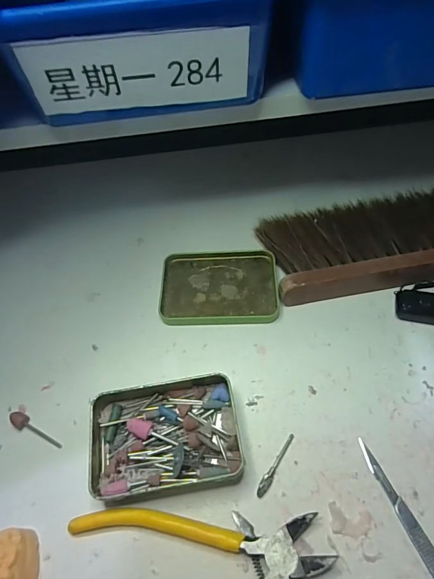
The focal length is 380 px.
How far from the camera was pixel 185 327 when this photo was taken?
305 millimetres

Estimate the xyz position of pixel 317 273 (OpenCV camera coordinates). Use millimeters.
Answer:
(79, -12, 295)

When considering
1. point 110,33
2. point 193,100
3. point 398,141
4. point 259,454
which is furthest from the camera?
point 398,141

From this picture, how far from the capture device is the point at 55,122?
0.226 m

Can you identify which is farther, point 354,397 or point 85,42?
point 354,397

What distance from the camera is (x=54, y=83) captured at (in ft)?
0.669

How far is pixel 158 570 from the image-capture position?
21.9cm

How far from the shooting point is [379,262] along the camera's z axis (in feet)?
0.979

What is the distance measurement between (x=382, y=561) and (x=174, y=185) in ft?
1.313

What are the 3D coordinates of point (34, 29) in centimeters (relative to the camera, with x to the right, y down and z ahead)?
(-8.5, -12.2, 17.6)

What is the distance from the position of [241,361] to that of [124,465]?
10.7 centimetres

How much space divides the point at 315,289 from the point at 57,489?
22.8 centimetres

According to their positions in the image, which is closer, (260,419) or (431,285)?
(260,419)

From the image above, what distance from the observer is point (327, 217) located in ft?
1.112

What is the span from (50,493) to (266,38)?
0.988 feet

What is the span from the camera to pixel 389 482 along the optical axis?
0.236 m

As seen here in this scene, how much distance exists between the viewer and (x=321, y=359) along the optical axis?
0.934 ft

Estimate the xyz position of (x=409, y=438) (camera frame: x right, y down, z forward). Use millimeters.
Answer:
(128, 99, 250)

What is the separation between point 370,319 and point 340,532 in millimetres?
151

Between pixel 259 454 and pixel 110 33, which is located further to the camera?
pixel 259 454

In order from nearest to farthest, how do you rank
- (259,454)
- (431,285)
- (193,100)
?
(193,100), (259,454), (431,285)

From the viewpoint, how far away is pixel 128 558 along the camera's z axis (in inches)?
8.77

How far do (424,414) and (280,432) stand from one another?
0.100 m
